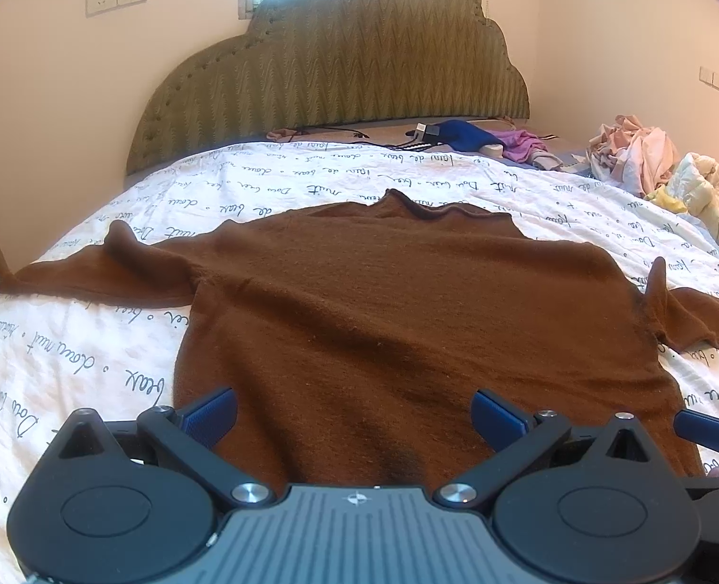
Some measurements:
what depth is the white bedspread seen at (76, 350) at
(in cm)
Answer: 21 cm
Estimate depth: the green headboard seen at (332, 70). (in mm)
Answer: 988 mm
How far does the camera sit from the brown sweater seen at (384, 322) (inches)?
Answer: 10 in
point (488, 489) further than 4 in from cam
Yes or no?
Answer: No
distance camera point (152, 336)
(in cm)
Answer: 24 cm
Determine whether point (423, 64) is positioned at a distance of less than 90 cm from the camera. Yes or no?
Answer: No
